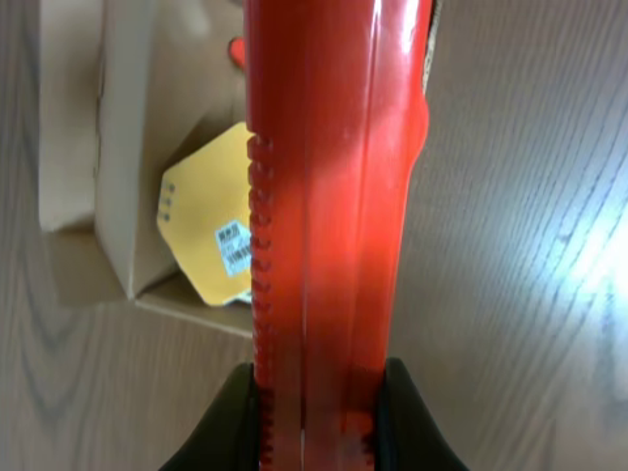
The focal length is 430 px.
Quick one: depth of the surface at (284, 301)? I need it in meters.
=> ~0.074m
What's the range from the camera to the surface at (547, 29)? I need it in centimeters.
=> ~25.6cm
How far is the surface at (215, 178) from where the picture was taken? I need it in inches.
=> ~8.7in
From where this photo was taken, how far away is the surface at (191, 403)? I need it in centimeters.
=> ~37.6cm
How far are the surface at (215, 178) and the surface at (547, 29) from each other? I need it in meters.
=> ~0.217m
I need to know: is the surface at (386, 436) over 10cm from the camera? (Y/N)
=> N
